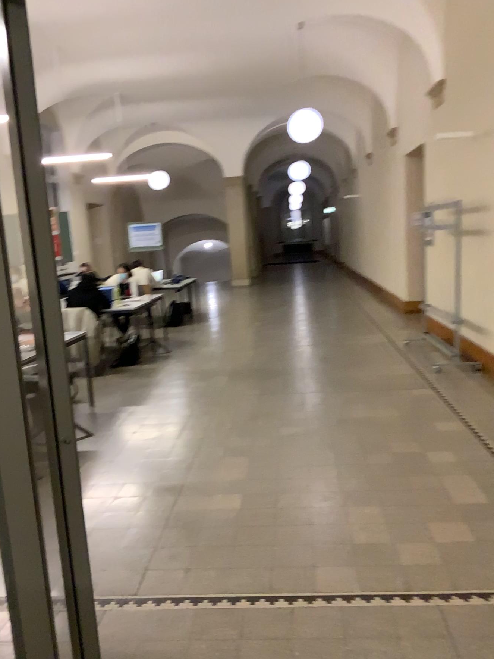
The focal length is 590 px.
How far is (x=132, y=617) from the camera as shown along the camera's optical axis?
247 centimetres

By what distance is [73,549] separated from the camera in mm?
1504

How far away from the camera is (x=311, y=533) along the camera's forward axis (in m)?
3.07

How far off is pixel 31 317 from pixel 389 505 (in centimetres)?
259

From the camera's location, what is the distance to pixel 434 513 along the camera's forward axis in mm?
3203

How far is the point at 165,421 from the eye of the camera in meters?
5.00

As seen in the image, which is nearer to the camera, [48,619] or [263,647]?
[48,619]

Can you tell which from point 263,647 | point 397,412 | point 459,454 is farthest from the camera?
point 397,412

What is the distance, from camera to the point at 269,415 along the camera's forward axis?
4.97 metres

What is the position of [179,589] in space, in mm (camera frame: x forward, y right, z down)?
(2640, -298, 1148)

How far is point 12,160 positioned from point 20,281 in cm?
28

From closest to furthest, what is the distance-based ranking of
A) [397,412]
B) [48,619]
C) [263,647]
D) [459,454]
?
1. [48,619]
2. [263,647]
3. [459,454]
4. [397,412]

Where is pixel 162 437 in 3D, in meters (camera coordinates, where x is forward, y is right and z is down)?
(4.63, -0.65, 0.84)

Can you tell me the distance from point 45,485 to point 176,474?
2.67 metres

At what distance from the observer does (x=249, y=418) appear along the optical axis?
4938 millimetres

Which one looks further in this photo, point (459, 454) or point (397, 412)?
point (397, 412)

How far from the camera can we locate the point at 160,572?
9.10 feet

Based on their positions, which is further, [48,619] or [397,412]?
[397,412]

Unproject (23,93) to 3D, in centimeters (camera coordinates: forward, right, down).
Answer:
(137, -52, -54)

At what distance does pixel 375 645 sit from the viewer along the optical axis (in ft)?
7.26

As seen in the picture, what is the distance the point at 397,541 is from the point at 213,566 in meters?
0.92

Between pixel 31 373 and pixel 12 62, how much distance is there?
71 cm

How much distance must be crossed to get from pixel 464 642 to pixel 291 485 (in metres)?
1.56
